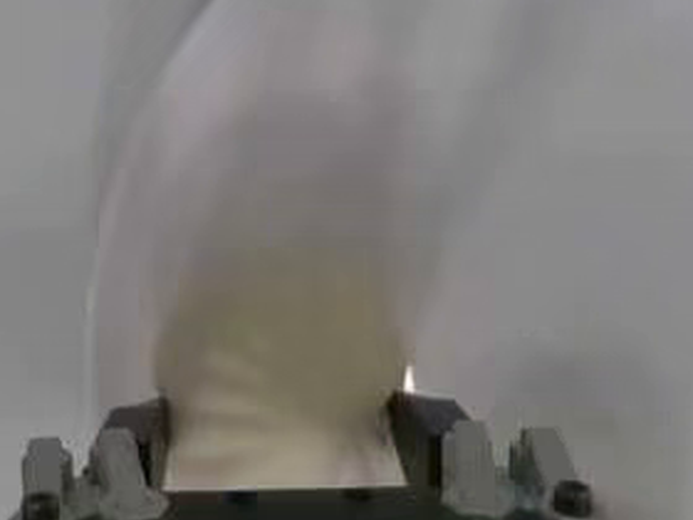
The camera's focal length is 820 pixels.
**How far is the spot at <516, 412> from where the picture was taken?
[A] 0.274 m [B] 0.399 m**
[A]

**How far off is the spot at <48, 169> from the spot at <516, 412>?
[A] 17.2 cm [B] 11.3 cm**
[A]

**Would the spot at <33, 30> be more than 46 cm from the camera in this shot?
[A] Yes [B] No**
[B]

